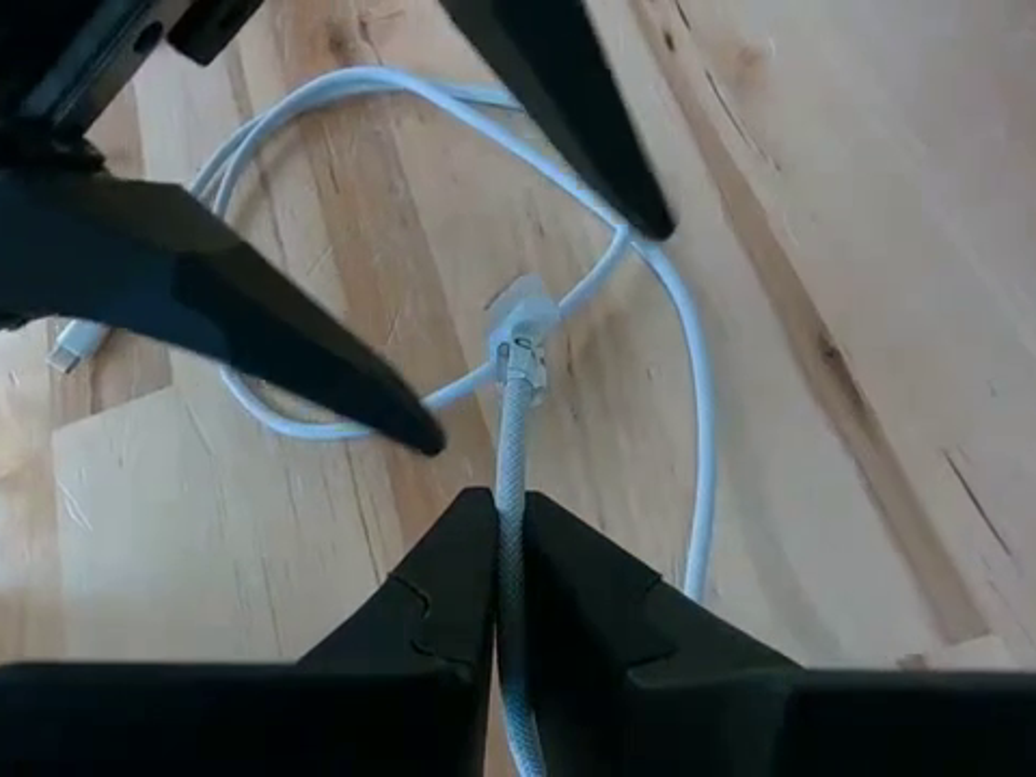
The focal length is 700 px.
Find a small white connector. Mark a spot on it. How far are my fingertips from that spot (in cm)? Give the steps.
Where the fingertips would meet: pixel (507, 516), depth ≈ 11.0 cm
Small white connector: pixel (527, 292), depth ≈ 19.0 cm
Forward = object depth − fingertip depth = 19.0 − 11.0 = 8.0 cm
Right of the fingertips ≈ 1.3 cm
Down from the fingertips ≈ -4.6 cm
Distance = √(forward² + right² + down²) = √(8.0² + 1.3² + (-4.6)²) = 9.3 cm
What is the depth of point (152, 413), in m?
0.212
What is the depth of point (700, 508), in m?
0.164
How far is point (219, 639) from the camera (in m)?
0.183
